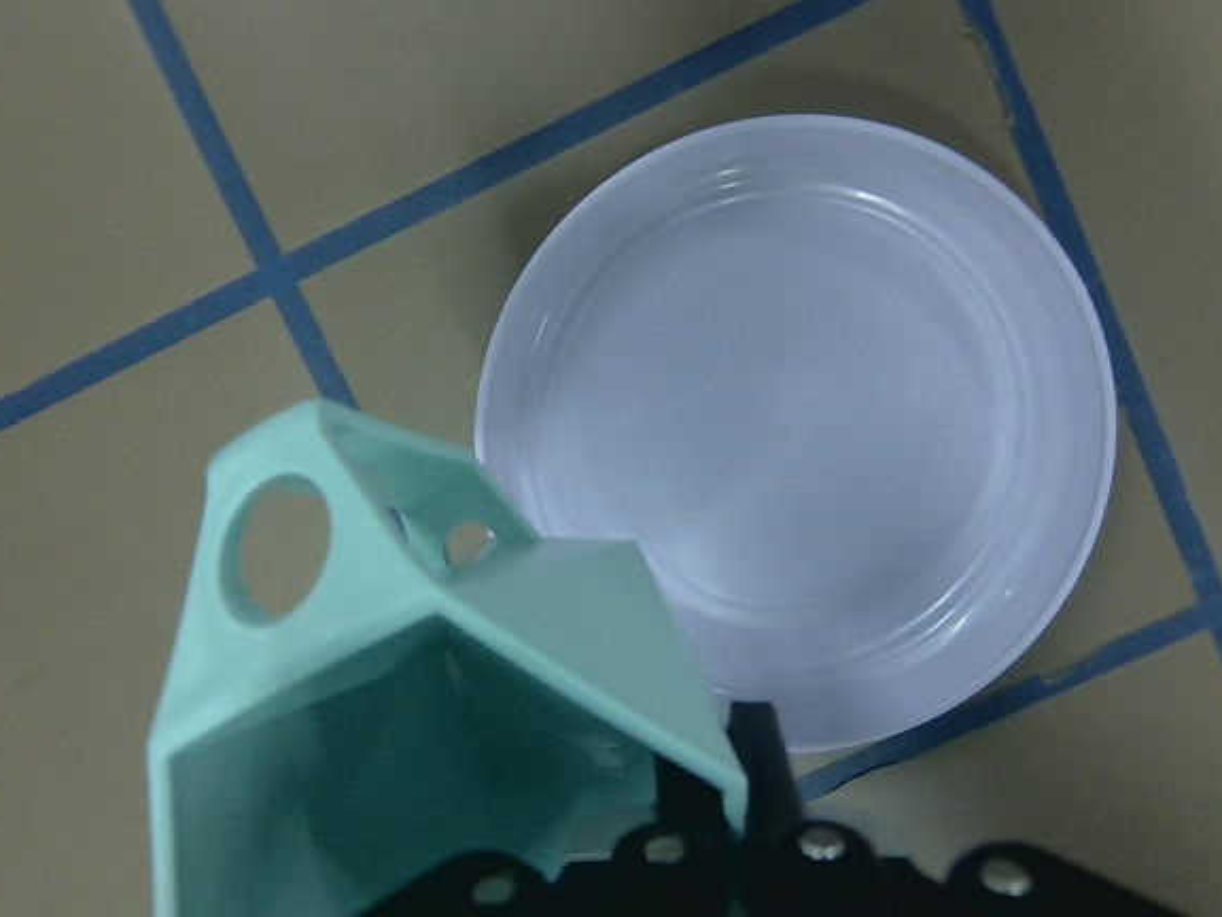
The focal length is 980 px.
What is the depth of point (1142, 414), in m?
0.331
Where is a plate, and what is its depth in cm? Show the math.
Location: (845, 474)
Edges: (592, 193), (1055, 614)
Apparent size = √((1055 − 592)² + (614 − 193)²) = 626 px
Physical size ≈ 19.7 cm
Depth = focal length × physical size / apparent size = 980 × 19.7 / 626 = 30.8 cm
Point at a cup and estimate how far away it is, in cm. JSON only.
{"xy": [431, 714], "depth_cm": 22.0}
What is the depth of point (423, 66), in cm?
31.9
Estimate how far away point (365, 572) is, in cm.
14.3
